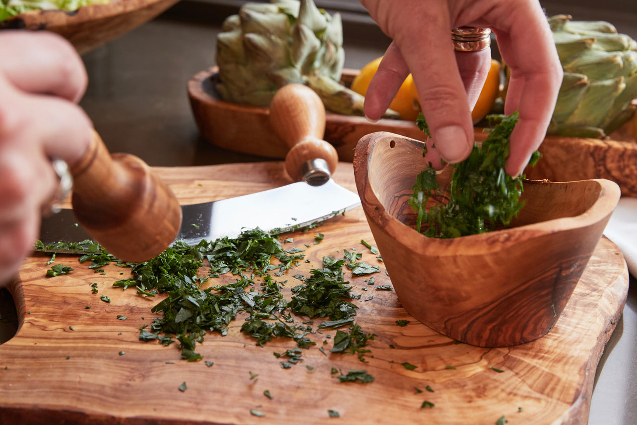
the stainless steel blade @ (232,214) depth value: 502 millimetres
